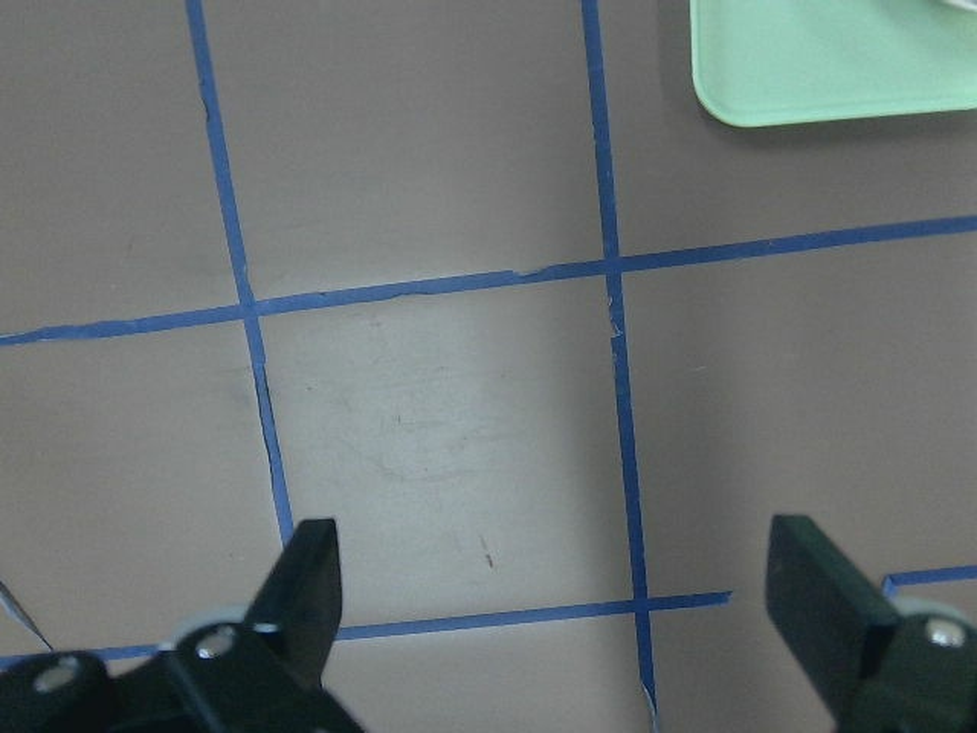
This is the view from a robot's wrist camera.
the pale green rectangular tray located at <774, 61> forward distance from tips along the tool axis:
31.7 centimeters
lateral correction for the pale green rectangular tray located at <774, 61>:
Right
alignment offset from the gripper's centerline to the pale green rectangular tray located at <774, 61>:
Right 14.8 centimeters and up 16.2 centimeters
